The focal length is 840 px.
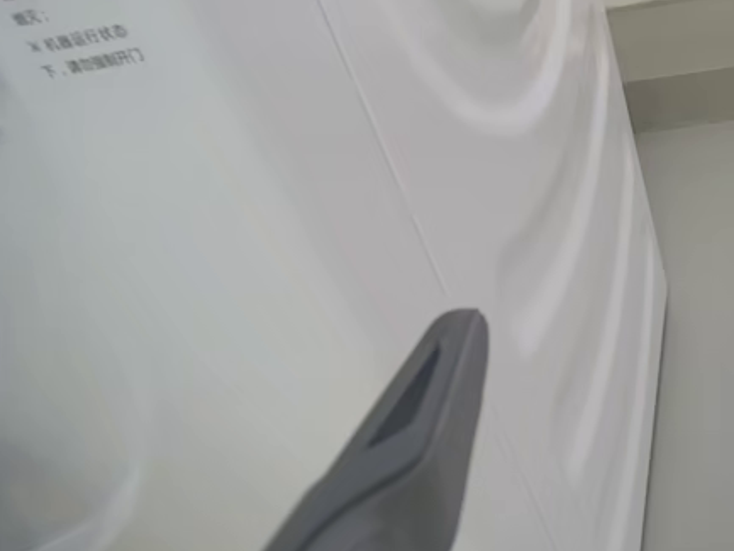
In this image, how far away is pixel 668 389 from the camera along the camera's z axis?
0.652m

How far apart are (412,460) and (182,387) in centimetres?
22.7

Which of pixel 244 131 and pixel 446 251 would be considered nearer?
pixel 244 131

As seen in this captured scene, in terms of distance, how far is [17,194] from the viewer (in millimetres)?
292

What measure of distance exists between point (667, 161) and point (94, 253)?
755mm

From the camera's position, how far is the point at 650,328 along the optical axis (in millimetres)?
637

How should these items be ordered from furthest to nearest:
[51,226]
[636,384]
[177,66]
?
[636,384] → [51,226] → [177,66]

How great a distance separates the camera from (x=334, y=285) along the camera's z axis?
252 millimetres

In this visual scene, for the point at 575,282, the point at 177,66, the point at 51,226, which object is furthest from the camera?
the point at 575,282

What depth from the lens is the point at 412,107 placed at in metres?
0.292

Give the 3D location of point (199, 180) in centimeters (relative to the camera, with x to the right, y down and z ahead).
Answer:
(-4.2, -2.5, 23.8)

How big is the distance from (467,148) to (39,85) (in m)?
0.153

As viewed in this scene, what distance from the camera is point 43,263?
0.311m

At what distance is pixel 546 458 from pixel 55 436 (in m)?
0.204

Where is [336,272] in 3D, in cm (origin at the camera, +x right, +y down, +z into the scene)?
(-0.8, -0.1, 25.1)

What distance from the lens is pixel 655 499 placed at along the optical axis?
58.0 centimetres

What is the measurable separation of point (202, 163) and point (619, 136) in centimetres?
42.1

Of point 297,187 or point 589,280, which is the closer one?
point 297,187

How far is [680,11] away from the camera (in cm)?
101.3

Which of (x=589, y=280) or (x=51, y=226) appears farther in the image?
(x=589, y=280)

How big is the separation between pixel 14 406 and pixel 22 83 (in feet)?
0.584

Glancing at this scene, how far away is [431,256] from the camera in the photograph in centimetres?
29.9

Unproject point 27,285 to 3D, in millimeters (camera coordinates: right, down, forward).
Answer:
(-109, 2, 322)
